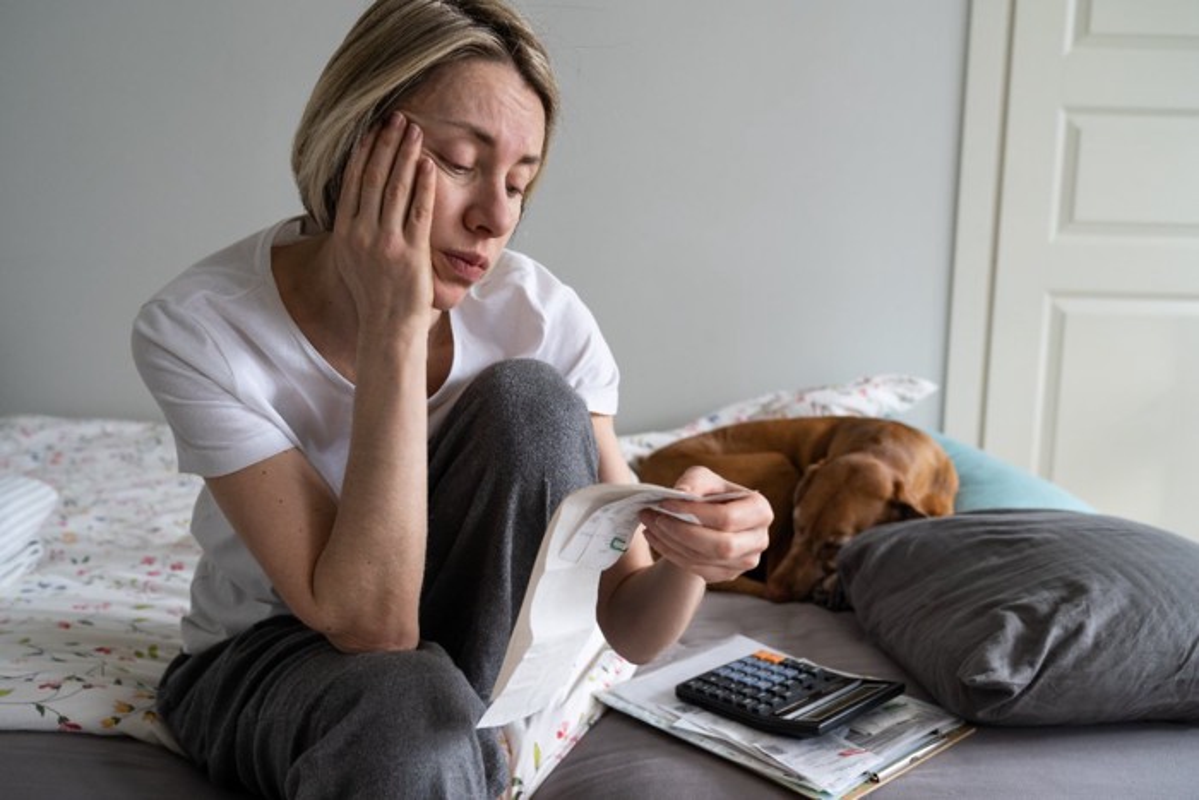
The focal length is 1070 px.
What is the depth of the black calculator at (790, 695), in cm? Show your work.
Edge pixels: (675, 692), (904, 685)
Physical size ~ 24.6 cm
Size in the image = sqrt((904 - 675)**2 + (692 - 685)**2) = 229 px
Distance from the camera = focal length * physical size / size in the image = 1070 * 24.6 / 229 = 114.9 cm
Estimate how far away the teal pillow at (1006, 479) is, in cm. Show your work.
Edge pixels: (934, 439), (1096, 511)
Physical size ~ 32.4 cm
Size in the image = sqrt((1096 - 934)**2 + (511 - 439)**2) = 177 px
Distance from the camera = focal length * physical size / size in the image = 1070 * 32.4 / 177 = 195.9 cm
